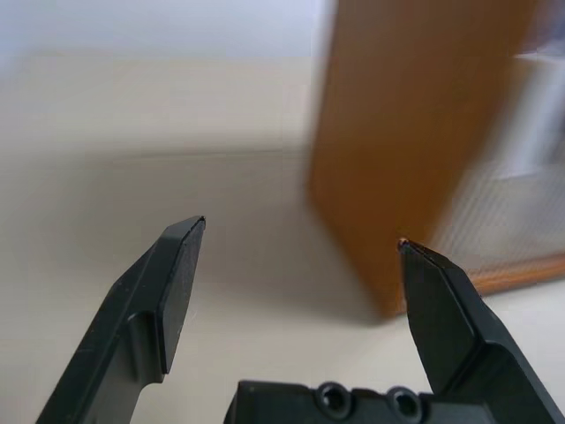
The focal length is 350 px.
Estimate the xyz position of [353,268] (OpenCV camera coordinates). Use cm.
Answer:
(4.4, 3.4, 21.7)

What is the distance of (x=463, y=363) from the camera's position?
0.238 feet

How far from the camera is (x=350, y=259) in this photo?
0.726 feet

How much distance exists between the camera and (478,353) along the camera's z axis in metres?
0.069

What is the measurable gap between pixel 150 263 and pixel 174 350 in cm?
2.1

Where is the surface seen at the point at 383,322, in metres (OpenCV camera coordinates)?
(0.055, 0.060, 0.189)

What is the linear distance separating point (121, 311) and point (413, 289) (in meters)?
0.075

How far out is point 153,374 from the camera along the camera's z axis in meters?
0.075

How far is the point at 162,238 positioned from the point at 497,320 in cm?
7.7

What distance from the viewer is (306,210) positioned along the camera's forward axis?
260 millimetres

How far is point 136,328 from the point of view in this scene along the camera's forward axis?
66 millimetres

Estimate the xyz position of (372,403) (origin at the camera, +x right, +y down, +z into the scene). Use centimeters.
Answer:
(1.6, 3.3, 6.1)

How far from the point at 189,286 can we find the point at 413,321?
0.062m

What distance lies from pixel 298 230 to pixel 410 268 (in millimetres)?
144

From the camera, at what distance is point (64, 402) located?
0.054m

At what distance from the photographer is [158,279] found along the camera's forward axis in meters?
0.073

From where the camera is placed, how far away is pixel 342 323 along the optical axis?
7.42 inches
